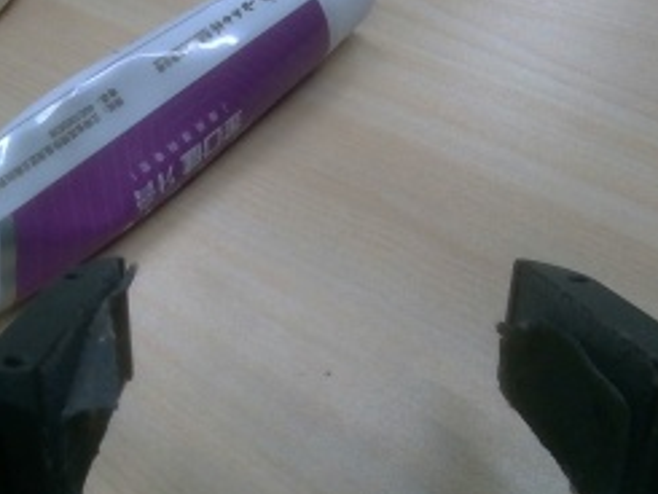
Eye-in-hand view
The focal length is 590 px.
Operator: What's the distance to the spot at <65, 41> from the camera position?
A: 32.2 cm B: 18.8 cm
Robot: B
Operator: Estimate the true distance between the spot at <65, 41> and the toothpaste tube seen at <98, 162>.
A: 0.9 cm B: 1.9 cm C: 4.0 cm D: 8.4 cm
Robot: D
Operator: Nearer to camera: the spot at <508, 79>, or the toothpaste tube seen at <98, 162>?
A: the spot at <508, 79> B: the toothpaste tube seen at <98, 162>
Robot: B
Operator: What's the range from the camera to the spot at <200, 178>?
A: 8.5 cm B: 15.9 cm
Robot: B
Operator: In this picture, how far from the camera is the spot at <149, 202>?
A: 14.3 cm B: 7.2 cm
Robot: A
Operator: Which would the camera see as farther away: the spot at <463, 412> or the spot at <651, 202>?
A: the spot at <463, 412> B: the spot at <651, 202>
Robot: B
